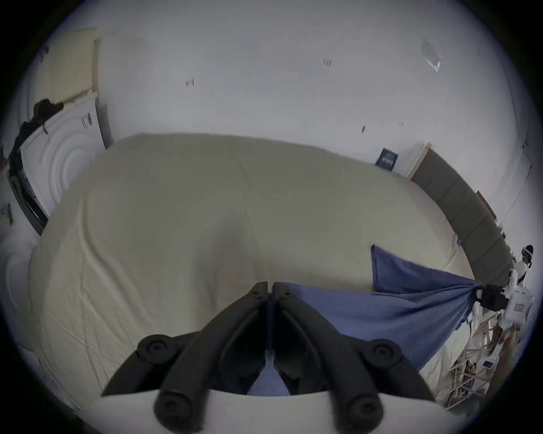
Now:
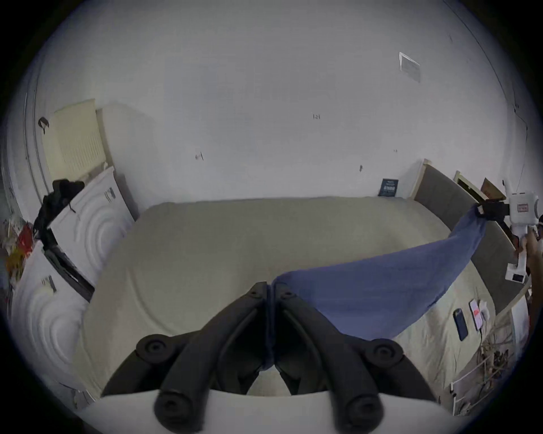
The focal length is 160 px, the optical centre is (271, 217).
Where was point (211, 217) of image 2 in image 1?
[188, 145]
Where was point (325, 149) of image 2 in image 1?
[329, 98]
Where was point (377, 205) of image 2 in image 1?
[375, 171]
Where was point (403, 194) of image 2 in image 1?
[400, 171]
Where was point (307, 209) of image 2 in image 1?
[301, 154]
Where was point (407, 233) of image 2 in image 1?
[405, 203]
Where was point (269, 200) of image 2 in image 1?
[259, 139]
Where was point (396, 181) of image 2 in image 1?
[396, 156]
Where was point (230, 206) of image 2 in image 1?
[212, 138]
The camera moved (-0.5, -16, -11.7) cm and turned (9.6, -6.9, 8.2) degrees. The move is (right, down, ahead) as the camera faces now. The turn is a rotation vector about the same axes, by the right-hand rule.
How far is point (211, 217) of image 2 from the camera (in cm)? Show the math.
In image 1: (188, 145)
Lens distortion: too large to triangulate
Estimated depth ~ 80.1 cm
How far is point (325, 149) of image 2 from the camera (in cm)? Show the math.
In image 1: (329, 98)
Lens distortion: too large to triangulate
Estimated depth ~ 82.6 cm
